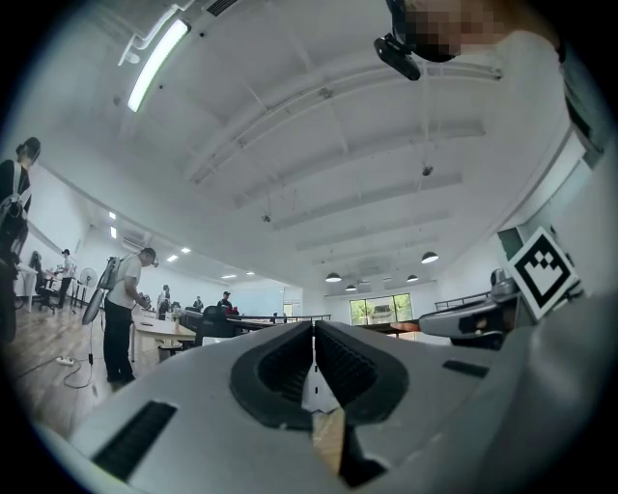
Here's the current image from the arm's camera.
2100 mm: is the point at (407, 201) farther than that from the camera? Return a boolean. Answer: True
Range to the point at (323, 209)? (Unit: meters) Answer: 3.911 m
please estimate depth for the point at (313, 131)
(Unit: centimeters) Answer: 200.7 cm
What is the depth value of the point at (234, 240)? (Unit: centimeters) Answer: 336.3 cm
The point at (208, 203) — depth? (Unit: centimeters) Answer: 277.8 cm
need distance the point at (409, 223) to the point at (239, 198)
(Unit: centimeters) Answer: 509.6 cm
